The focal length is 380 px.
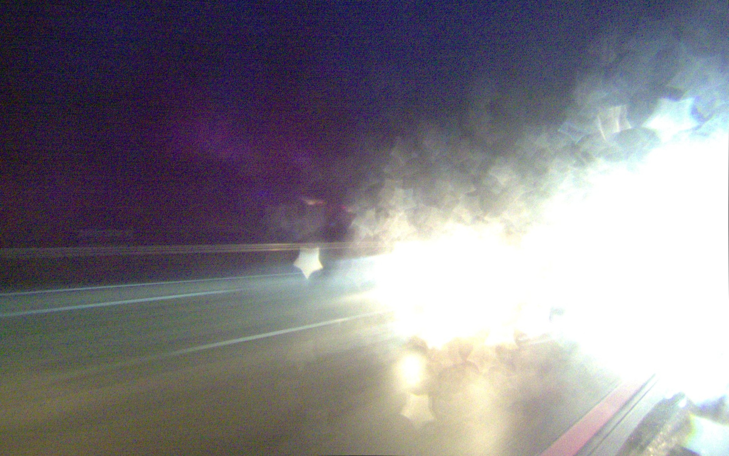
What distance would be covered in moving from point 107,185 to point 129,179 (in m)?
0.97

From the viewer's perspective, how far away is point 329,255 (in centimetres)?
1703

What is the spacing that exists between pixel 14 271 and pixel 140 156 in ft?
31.0

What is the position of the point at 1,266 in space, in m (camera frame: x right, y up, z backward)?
(-10.36, -1.19, -10.91)

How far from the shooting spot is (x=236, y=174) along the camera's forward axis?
37672 mm

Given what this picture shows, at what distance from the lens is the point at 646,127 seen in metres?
58.1

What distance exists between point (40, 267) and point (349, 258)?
10.9m

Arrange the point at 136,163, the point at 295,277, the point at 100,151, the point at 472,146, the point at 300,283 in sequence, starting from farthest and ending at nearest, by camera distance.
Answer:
the point at 472,146
the point at 100,151
the point at 136,163
the point at 295,277
the point at 300,283

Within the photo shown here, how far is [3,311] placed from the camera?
6273 mm

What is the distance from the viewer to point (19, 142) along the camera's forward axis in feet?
55.4

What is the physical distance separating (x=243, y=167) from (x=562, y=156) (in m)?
37.5

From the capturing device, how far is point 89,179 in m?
17.8

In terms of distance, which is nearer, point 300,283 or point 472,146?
point 300,283

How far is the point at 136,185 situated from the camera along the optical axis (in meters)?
19.6

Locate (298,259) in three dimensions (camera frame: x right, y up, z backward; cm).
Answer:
(-263, -147, -1612)

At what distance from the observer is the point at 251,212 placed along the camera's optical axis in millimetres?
36085

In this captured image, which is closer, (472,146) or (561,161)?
(472,146)

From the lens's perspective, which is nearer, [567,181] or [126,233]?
[126,233]

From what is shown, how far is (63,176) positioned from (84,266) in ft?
26.7

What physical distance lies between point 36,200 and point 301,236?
1312cm

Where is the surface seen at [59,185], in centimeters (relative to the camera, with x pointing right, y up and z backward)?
(-1400, 171, -1755)

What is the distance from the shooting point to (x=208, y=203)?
21.7 m

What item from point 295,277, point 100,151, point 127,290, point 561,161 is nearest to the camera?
point 295,277
